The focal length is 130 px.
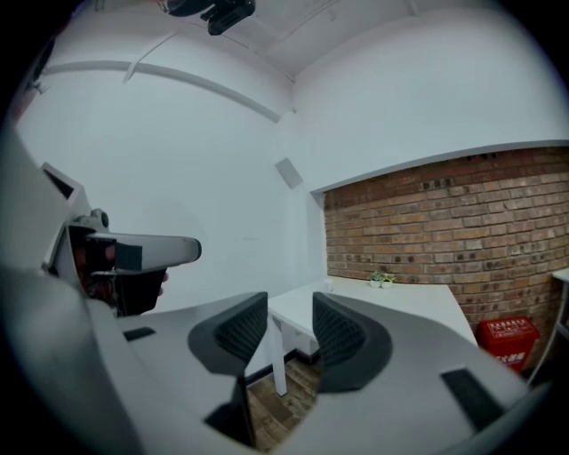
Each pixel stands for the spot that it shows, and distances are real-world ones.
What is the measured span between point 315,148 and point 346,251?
2.668ft

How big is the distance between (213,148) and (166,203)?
1.428 feet

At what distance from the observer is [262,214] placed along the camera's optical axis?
0.883m

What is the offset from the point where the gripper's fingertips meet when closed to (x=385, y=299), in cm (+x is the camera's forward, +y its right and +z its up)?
(39.6, 46.8, -28.8)

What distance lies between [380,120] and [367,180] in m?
0.398

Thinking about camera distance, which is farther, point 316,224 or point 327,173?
point 316,224

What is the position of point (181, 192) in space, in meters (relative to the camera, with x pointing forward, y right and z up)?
(0.578, -0.545, 0.183)

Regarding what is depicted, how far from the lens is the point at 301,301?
61.4cm

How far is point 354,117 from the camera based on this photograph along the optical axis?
69.7cm

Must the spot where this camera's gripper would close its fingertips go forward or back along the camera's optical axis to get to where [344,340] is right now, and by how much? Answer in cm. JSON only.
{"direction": "back", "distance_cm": 4.8}

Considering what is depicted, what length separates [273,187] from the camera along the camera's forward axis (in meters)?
0.968

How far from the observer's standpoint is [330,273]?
0.995m

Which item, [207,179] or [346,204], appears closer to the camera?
[207,179]

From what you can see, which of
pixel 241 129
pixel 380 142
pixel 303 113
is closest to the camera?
pixel 380 142

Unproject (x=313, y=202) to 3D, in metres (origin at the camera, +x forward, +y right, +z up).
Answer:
(1.016, 0.202, 0.197)

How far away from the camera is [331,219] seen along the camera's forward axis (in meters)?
1.018

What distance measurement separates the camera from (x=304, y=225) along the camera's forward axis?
0.950 meters

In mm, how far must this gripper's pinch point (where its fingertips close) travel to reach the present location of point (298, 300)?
613

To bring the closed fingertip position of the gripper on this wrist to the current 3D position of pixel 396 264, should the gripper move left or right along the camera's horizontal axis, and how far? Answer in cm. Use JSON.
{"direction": "right", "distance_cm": 65.8}

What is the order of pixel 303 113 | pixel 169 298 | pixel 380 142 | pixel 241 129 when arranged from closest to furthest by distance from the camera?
pixel 169 298 → pixel 380 142 → pixel 241 129 → pixel 303 113

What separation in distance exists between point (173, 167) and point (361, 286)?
4.108 ft

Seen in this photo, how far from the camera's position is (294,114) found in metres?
1.021

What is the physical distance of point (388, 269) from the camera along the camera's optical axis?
0.688 metres

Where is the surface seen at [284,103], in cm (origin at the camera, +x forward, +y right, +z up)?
(107.9, -2.4, 126.7)

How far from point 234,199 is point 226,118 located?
0.632m

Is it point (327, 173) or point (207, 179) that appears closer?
point (207, 179)

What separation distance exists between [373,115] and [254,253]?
3.779ft
